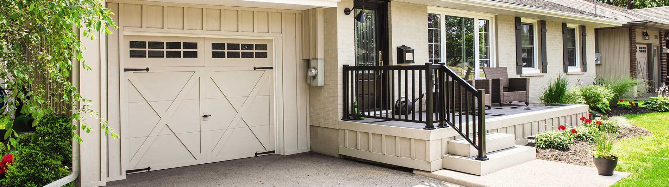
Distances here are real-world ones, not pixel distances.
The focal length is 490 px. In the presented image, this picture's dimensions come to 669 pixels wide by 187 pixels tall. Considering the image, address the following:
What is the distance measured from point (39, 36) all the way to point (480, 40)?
819 centimetres

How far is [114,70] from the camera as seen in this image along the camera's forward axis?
238 inches

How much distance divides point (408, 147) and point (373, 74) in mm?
2037

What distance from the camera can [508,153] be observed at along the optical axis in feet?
20.5

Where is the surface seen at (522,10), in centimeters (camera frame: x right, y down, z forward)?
(384, -170, 1005)

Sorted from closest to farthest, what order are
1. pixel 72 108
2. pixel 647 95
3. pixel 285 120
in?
pixel 72 108, pixel 285 120, pixel 647 95

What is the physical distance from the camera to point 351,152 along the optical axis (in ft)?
23.2

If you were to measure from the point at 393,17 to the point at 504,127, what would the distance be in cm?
249

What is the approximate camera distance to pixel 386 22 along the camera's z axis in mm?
8164

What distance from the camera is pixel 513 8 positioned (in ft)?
32.1

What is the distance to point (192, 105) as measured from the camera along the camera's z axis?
22.3 feet

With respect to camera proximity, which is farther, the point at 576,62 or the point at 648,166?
the point at 576,62

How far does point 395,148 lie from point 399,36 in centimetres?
251

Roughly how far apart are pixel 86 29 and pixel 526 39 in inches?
367

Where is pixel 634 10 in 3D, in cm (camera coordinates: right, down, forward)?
(1266, -350, 2078)

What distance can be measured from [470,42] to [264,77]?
180 inches

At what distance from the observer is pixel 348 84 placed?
7242mm

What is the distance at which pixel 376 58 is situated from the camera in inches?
323

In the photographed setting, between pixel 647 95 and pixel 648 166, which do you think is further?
pixel 647 95

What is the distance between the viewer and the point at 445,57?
936 cm

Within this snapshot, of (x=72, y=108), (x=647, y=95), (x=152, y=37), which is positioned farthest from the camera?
(x=647, y=95)

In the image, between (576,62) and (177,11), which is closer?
(177,11)

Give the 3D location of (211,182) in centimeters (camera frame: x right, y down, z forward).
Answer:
(-144, 105, 577)
